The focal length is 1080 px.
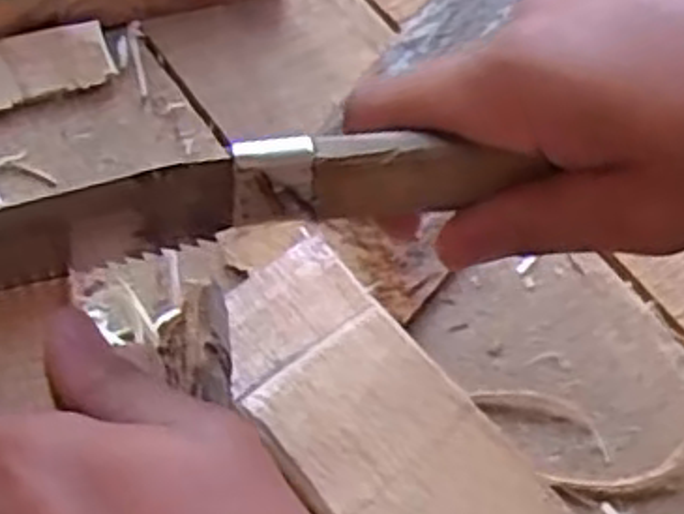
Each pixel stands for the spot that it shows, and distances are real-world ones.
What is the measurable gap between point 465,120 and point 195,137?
0.628ft

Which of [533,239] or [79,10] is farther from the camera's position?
[79,10]

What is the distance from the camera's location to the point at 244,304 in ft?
1.175

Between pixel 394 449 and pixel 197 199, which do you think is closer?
pixel 197 199

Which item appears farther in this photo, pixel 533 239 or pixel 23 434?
pixel 533 239

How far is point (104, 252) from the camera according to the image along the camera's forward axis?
275mm

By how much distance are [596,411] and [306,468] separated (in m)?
0.102

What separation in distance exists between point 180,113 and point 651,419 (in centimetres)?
20.8

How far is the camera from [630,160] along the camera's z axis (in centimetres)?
24.0

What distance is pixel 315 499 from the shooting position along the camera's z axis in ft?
1.087

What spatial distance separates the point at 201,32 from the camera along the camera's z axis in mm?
443

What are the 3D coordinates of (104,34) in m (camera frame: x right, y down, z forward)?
(-0.099, -0.093, 0.444)

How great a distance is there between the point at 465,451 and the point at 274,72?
177 millimetres

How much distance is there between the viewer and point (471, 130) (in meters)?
0.249

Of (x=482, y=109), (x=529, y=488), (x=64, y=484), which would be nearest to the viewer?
(x=64, y=484)

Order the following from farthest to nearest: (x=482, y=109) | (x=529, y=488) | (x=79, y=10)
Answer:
(x=79, y=10) → (x=529, y=488) → (x=482, y=109)

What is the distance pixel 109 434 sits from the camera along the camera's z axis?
0.234 m

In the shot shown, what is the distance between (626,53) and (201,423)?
12.1cm

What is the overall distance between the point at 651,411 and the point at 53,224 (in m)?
0.213

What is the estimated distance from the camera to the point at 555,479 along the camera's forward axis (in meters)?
0.353

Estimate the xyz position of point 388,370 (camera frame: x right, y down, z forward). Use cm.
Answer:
(1.5, 3.6, 34.9)

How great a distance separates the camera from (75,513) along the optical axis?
0.712 feet

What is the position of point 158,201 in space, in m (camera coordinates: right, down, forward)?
(-0.044, -0.013, 0.256)
